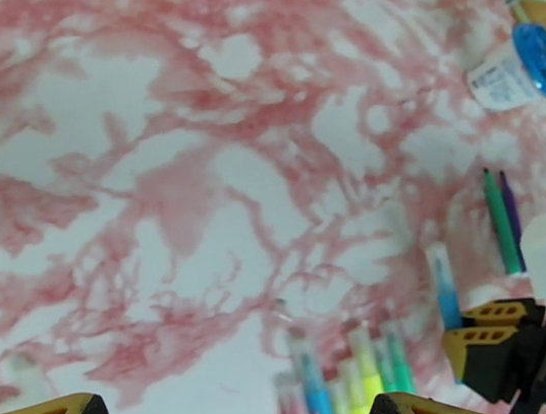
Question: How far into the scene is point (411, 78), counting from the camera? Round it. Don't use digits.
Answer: Forty centimetres

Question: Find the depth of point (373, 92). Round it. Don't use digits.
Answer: Thirty-six centimetres

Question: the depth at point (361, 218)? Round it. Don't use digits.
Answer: Thirty-two centimetres

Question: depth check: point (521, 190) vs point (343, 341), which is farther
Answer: Point (521, 190)

